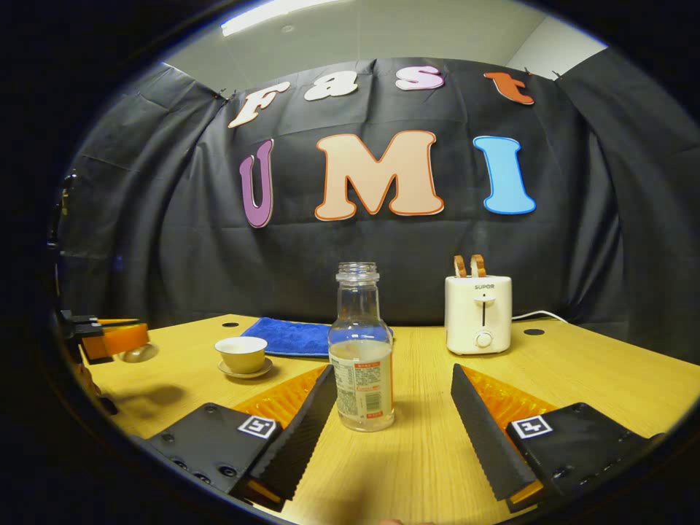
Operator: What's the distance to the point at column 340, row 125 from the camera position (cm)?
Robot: 67.1
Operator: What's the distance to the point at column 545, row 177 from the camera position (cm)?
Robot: 47.1
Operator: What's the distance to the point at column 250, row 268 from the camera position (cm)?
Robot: 77.7
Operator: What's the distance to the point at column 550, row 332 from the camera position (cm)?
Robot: 39.1
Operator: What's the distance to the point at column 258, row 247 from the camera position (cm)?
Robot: 75.9
